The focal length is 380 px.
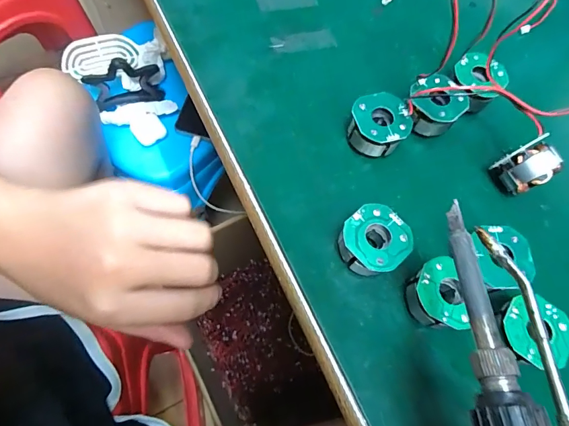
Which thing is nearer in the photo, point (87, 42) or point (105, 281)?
point (105, 281)

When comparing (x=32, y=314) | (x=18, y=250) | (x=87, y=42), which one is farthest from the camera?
(x=87, y=42)

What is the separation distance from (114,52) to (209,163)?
22.8 cm

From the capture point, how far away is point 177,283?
198mm

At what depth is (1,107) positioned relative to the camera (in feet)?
1.34

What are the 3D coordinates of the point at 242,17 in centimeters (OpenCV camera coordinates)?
(-2.7, -12.7, 25.0)

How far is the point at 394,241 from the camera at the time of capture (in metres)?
0.18

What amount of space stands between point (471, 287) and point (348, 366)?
0.07 metres

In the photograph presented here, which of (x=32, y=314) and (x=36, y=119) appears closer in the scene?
(x=32, y=314)

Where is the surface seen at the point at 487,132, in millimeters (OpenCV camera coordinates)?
(128, -51, 243)

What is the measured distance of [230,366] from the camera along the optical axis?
0.81 meters

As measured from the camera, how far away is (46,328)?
13.93 inches

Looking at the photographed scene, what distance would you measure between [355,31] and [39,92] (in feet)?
1.16

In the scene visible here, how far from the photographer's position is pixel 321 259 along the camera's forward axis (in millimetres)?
189

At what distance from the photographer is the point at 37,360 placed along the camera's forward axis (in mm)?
319

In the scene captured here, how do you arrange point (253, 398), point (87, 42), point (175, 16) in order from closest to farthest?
point (175, 16) < point (87, 42) < point (253, 398)

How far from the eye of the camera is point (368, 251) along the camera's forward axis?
0.17 meters

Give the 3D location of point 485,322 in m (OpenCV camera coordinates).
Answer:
(0.066, 0.036, 0.126)

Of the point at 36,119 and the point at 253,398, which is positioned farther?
the point at 253,398

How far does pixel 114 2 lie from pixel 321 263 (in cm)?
152.2

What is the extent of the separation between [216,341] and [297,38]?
70.9 cm

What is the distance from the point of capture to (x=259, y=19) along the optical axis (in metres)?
0.25

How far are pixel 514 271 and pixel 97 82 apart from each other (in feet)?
1.94
